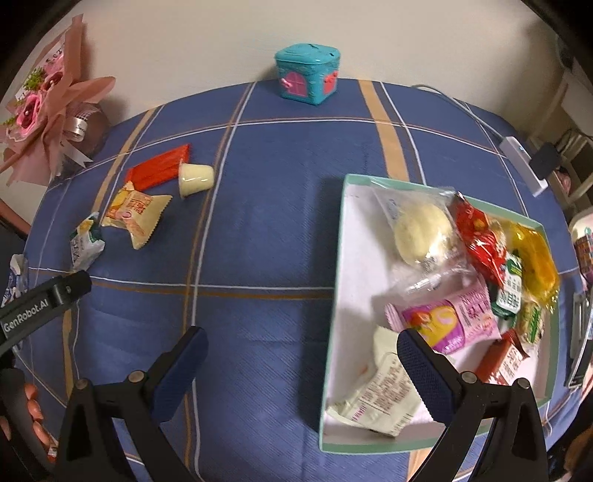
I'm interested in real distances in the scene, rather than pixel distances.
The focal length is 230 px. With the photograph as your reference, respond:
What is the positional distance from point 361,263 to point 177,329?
0.180 metres

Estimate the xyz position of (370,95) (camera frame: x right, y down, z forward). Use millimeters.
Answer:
(117, -278, 295)

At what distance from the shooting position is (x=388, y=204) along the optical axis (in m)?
0.191

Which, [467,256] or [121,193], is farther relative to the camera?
[121,193]

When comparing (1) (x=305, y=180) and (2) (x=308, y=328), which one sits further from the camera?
(1) (x=305, y=180)

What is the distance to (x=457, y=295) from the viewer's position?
153 mm

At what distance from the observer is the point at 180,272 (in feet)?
0.672

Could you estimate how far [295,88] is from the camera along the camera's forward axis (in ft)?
0.878

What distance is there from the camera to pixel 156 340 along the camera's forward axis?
0.181 m

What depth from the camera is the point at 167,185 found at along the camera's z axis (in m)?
0.244

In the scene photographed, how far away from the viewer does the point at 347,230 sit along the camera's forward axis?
20.6 cm

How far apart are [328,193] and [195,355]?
19.2cm

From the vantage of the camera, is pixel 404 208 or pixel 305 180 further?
pixel 305 180

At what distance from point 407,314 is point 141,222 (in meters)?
0.262

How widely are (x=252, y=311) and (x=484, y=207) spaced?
26.8 cm

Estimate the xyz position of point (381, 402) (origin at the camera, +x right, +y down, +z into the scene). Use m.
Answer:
(0.058, 0.100, 0.132)

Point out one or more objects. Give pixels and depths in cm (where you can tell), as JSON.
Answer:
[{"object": "mint-rimmed box", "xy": [335, 267]}, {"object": "teal toy box", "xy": [308, 74], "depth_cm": 23.5}, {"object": "green packet", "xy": [86, 247]}]

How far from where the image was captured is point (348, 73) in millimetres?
314
